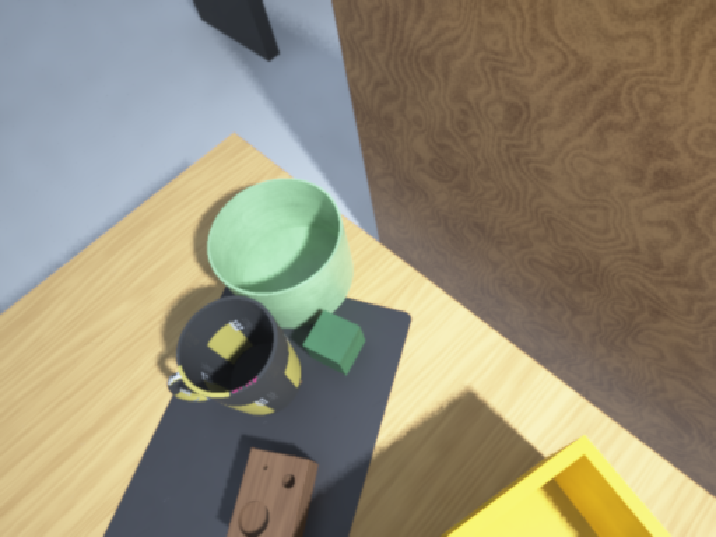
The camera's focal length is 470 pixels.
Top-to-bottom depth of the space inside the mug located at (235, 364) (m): 0.105 meters
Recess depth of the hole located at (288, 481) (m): 0.013 meters
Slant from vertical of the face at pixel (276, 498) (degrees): 90 degrees
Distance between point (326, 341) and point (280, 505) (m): 0.153 meters
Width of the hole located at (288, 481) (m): 0.012 meters
